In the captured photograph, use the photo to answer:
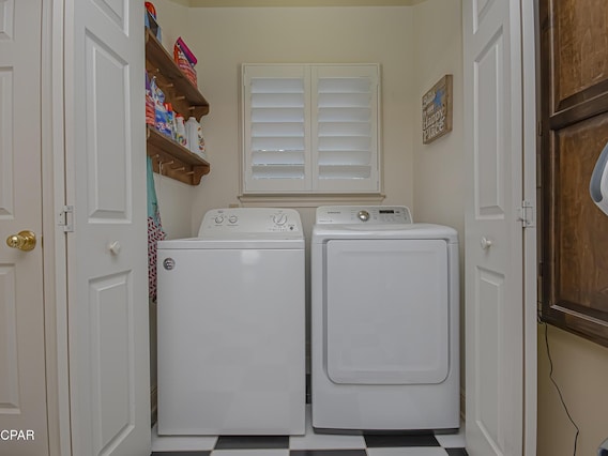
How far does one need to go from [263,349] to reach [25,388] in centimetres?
85

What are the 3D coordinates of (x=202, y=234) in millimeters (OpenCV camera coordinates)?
(-589, 40, 2034)

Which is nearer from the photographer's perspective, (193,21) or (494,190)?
(494,190)

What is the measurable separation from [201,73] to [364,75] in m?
1.12

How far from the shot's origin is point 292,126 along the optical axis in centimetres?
236

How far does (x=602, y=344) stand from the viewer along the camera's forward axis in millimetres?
952

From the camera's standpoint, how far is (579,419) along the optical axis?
3.50 feet

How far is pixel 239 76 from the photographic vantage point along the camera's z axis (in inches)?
94.6

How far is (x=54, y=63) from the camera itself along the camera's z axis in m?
0.99

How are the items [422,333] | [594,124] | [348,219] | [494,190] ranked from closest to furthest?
[594,124] < [494,190] < [422,333] < [348,219]

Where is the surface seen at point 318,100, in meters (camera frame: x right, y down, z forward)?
(0.10, -0.86, 2.36)

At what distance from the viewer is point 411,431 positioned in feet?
5.35

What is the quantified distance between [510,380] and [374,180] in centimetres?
153

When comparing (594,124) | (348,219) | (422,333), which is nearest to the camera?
(594,124)

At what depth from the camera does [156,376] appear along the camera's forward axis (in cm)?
175

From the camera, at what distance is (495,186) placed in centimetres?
120

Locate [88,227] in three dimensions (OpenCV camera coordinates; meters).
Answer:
(-0.66, 0.00, 1.07)

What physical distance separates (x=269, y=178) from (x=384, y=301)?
120 cm

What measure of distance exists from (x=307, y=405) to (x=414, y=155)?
1.72 m

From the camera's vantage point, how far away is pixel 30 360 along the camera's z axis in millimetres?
1068

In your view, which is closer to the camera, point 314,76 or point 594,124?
point 594,124

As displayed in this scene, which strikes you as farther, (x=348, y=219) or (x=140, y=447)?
(x=348, y=219)

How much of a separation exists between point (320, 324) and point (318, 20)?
2030mm
